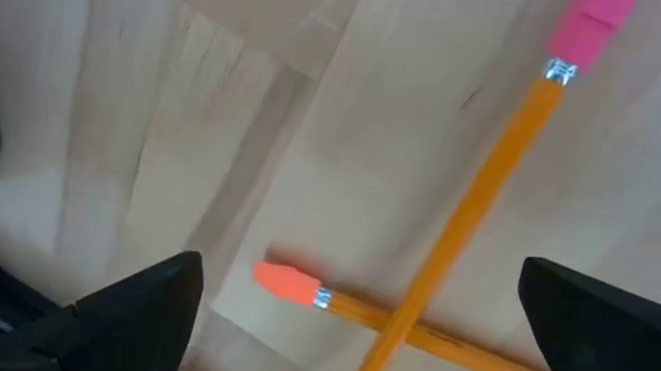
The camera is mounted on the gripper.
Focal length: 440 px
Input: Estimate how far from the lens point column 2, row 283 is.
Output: 21.1cm
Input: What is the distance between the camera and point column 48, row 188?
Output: 18.1cm
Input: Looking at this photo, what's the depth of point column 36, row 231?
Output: 19.4cm
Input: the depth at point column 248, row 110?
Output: 14.0cm
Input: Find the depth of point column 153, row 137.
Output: 15.5cm
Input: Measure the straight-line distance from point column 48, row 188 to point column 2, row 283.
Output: 7.2cm
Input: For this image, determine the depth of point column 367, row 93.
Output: 12.7cm
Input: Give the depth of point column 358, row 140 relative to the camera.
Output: 13.3cm
